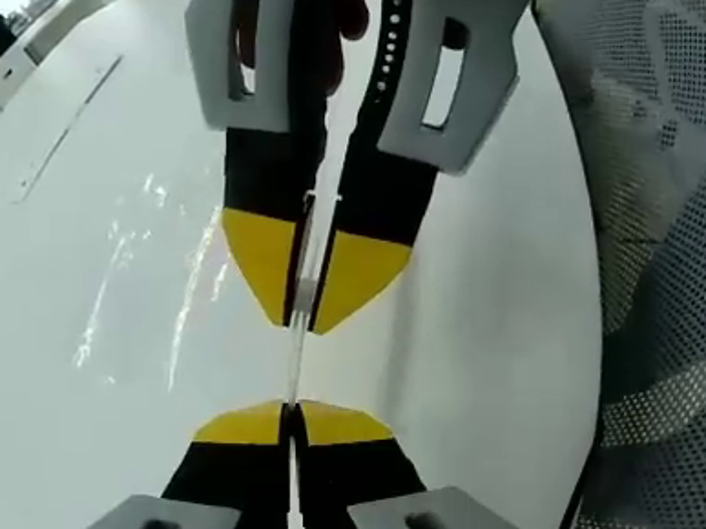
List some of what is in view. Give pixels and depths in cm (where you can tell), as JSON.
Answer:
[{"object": "round white table", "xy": [0, 404], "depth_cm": 21.4}, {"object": "clear plastic zip bag", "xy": [290, 371]}]

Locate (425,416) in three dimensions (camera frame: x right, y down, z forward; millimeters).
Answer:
(34, 67, 161)

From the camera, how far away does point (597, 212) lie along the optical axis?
18.1cm

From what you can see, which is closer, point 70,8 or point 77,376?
point 77,376

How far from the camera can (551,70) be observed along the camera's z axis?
23.1 centimetres

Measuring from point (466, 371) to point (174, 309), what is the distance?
169 mm

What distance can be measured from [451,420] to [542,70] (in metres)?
0.24

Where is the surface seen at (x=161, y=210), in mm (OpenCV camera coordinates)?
(-143, -39, 263)

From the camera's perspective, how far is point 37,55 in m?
1.63

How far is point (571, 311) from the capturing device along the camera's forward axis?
0.16 m

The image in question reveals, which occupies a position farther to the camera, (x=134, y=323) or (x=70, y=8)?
(x=70, y=8)

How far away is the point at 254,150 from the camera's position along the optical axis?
89 millimetres

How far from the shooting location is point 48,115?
1.541 feet

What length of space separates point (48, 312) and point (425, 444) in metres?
0.30

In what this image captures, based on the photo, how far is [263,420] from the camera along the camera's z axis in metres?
0.09

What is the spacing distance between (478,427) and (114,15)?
107.2 cm

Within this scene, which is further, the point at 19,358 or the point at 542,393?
the point at 19,358

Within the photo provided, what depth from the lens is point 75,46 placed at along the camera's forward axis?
0.66m
